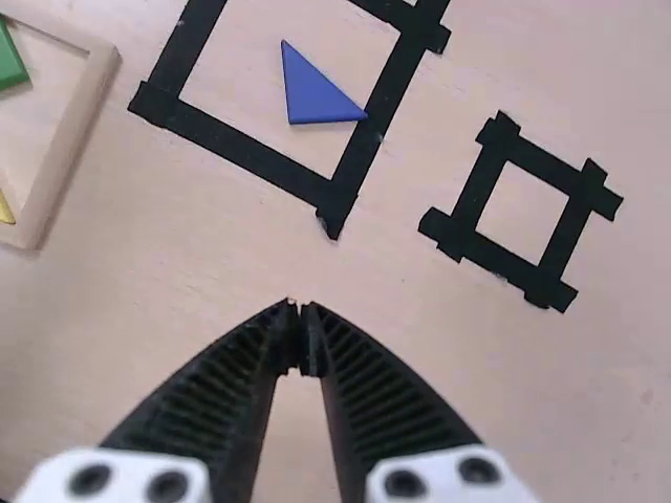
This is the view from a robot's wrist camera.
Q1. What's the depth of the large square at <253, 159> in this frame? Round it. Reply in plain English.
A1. Roughly 28 cm.

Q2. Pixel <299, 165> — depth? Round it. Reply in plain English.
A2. 28 cm from the camera.

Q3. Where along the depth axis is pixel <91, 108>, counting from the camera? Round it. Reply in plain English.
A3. Depth: 26 cm.

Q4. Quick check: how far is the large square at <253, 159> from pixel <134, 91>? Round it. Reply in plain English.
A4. Approximately 7 cm.

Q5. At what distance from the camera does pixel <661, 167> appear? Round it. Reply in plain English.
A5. Depth: 33 cm.

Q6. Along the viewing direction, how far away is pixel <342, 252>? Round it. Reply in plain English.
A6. Depth: 29 cm.

